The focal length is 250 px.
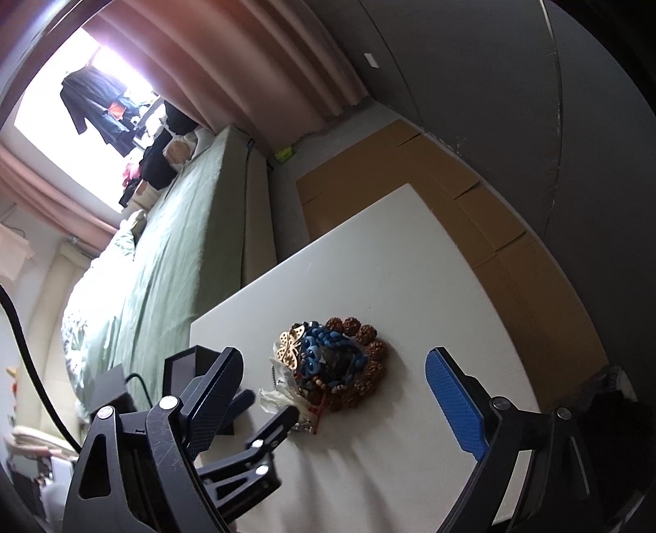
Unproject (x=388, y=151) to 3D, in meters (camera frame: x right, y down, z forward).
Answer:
(0.261, -0.604, 1.043)

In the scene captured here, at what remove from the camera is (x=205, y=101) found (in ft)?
3.521

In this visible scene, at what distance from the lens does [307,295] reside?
30.5 cm

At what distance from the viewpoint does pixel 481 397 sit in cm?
7.0

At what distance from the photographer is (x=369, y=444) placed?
189 millimetres

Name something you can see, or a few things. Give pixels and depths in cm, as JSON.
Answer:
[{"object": "green cover", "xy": [172, 254], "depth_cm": 67.9}]

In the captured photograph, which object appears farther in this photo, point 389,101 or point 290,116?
point 290,116

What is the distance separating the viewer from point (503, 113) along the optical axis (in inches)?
15.39

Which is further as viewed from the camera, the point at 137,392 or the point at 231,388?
the point at 137,392

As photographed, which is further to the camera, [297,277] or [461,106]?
[461,106]

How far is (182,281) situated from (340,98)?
4.674ft

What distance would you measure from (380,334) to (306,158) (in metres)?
1.436

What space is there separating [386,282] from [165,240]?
3.009 ft

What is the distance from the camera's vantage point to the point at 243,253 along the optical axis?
0.751 metres

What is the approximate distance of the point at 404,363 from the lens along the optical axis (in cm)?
20.9

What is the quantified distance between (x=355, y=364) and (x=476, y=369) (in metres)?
0.107

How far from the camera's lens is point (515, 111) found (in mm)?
345

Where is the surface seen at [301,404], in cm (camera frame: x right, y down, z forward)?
(-2.8, 11.6, 21.8)
